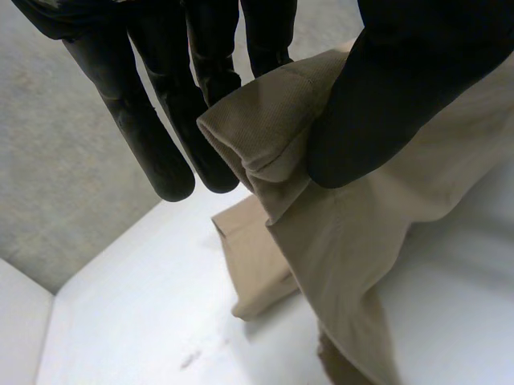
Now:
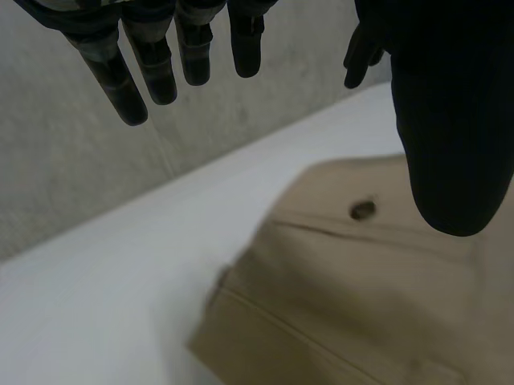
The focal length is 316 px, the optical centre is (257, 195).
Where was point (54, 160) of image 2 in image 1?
[133, 158]
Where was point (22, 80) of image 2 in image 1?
[100, 107]
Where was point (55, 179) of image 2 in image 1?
[137, 172]
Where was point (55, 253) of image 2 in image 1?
[155, 221]
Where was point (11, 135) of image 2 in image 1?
[103, 148]
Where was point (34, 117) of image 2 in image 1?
[113, 131]
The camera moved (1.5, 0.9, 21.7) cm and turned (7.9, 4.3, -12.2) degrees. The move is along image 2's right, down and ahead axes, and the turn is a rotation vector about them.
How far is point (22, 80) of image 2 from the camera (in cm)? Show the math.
Same point in image 1: (100, 107)
Lens distortion: small
Corrected for the turn = (100, 107) rotated by (-7.9, -4.3, 12.2) degrees = (94, 116)
Disparity in x = 94 − 22 = 72 px
Pixels from centre = 94 − 257 = -163 px
Depth = (focal length × move right − pixels from centre × move ahead) ÷ disparity = (316 × 1.5 − (-163) × 21.7) ÷ 72 = (474 − (-3537.1)) ÷ 72 = 4011.1 ÷ 72 = 55.7 cm
